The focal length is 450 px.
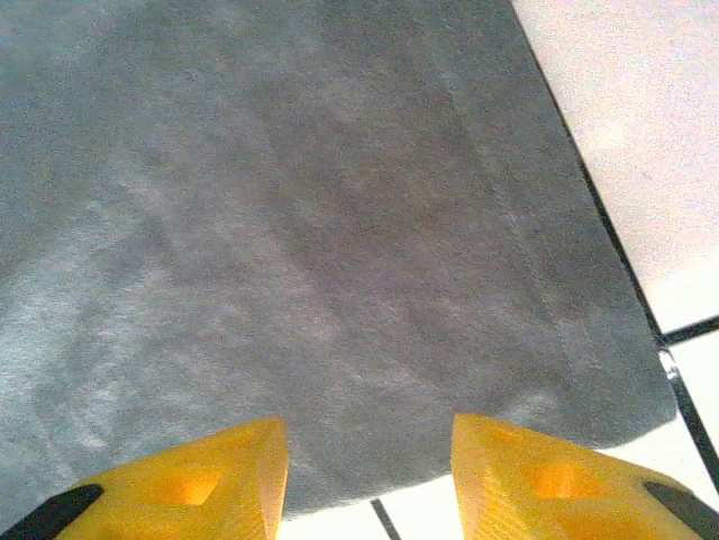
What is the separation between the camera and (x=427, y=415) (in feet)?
0.46

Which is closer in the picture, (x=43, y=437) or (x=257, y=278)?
(x=257, y=278)

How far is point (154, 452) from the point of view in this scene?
0.17 metres

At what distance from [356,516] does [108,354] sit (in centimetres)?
10.8

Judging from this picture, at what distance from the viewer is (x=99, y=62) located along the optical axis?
141 mm

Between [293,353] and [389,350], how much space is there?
32 mm

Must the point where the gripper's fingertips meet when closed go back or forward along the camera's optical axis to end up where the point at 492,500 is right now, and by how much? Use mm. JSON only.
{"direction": "back", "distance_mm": 27}

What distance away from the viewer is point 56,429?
180 millimetres

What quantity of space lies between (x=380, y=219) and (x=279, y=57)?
0.06m

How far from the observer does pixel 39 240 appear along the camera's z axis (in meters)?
0.16

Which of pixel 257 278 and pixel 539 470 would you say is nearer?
pixel 539 470

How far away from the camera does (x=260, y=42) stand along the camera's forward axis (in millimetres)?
127

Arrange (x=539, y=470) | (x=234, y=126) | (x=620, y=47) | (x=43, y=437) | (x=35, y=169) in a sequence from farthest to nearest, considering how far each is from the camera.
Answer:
(x=43, y=437) > (x=35, y=169) > (x=234, y=126) > (x=620, y=47) > (x=539, y=470)

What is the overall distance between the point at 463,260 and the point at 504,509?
76 mm

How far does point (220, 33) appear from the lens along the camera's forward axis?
129mm

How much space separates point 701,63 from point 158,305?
0.557 ft

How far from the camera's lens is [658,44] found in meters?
0.10

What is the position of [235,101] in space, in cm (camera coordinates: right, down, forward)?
(-3.7, -5.2, 13.3)

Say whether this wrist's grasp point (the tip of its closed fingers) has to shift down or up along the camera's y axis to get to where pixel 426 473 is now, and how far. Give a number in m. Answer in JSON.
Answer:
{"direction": "down", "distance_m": 0.030}

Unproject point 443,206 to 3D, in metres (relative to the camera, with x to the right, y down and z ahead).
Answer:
(0.024, -0.019, 0.125)

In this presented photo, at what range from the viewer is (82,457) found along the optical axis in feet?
0.59

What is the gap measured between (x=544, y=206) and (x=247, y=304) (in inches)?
3.73

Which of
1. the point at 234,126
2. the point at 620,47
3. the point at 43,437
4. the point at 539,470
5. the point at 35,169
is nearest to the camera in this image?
the point at 539,470

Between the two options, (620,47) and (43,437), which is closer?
(620,47)

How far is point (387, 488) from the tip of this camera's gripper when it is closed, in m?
0.07

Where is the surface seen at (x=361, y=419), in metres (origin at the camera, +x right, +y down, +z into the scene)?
(0.001, 0.047, 0.146)

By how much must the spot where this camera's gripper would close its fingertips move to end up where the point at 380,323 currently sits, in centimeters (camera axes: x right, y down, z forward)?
(0.4, -1.9, 4.4)
